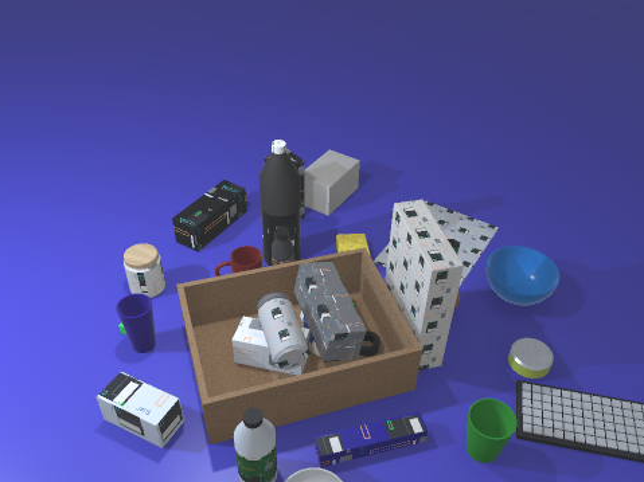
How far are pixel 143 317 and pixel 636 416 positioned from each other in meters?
0.953

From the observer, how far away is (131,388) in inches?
44.61

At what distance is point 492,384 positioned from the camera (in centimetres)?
123.4

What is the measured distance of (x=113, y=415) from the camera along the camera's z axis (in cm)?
113.3

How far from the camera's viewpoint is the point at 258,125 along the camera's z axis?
198.7cm

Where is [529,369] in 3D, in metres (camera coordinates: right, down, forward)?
(0.411, 0.256, 1.227)

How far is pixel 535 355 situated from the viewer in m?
1.248

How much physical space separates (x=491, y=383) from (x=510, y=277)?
320 millimetres

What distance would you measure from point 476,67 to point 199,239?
1.366 metres

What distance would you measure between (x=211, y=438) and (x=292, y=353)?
204mm

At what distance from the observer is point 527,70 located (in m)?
2.346

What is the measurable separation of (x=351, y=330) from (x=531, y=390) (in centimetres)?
37.8

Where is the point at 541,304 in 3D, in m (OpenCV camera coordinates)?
(0.498, 0.144, 1.408)

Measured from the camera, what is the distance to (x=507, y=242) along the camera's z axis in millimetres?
1574

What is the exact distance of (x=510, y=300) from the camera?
1.363 metres

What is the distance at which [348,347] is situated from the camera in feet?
3.880

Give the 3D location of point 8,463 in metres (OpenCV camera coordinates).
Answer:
(-0.533, 0.382, 1.095)
